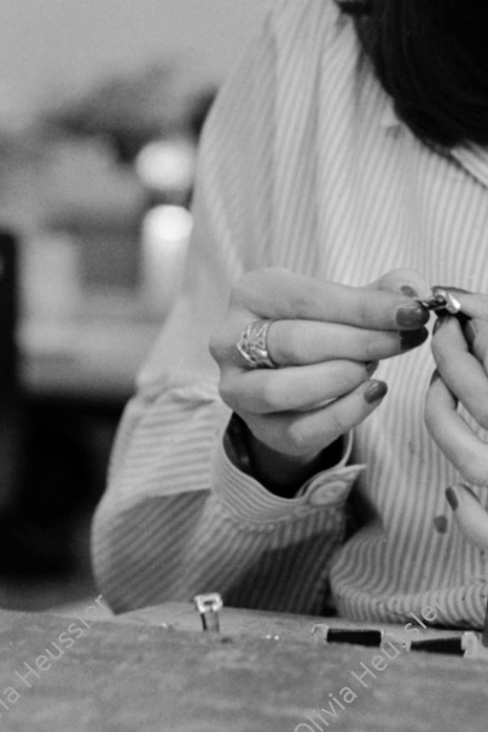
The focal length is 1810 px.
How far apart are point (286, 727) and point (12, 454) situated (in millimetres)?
2190

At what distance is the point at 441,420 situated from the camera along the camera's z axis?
3.45 ft

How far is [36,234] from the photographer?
12.6 ft

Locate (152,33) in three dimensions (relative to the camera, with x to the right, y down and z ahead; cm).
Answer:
(-31, -113, 612)

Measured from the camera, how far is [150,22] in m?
6.12

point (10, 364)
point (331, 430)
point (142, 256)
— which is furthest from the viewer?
point (142, 256)

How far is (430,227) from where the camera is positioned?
1.38 meters

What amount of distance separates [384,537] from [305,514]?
72mm

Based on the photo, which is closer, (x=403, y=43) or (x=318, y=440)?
(x=318, y=440)

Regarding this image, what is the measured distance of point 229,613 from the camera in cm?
114

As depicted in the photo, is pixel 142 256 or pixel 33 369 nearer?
pixel 33 369

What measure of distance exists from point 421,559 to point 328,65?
0.42 m

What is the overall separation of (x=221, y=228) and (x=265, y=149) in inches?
3.0

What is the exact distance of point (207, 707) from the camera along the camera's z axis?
0.80m

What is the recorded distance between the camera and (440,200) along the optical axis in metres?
1.39

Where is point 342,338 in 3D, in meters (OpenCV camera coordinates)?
(0.06, -0.02, 1.14)

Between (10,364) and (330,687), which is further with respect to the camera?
(10,364)

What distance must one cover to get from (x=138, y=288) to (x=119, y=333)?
0.53m

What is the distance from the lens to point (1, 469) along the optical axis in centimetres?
291

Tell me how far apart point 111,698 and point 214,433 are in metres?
0.58

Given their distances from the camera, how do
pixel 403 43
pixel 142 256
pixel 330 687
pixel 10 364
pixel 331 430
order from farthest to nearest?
pixel 142 256 → pixel 10 364 → pixel 403 43 → pixel 331 430 → pixel 330 687

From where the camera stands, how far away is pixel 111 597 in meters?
1.45

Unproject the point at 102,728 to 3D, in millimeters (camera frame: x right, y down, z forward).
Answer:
(-57, 148, 764)
